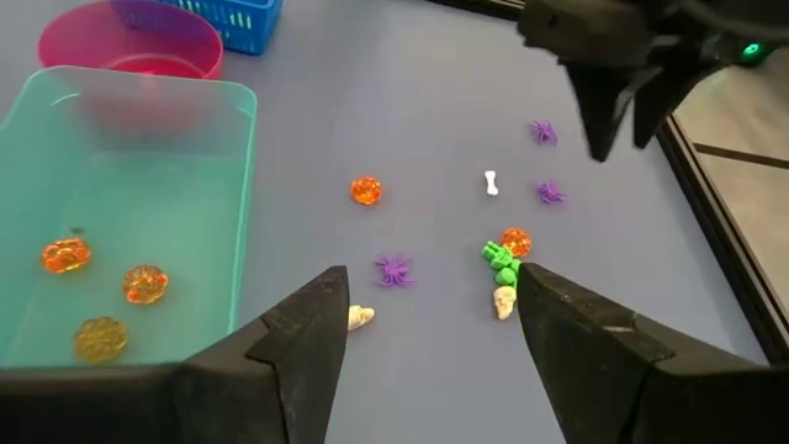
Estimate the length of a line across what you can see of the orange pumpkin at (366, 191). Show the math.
Real size ≈ 2.4 cm
Edge pixels: (350, 191), (381, 191)
Size in pixels = 381 - 350 = 31 px
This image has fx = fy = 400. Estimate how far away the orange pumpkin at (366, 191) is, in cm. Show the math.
Depth = focal length · real size / size in pixels = 400 · 2.4 / 31 = 31.0 cm
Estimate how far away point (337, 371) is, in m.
0.091
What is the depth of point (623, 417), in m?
0.065
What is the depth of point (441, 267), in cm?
29.9
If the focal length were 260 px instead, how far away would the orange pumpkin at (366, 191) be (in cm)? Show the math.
Depth = focal length · real size / size in pixels = 260 · 2.4 / 31 = 20.1 cm
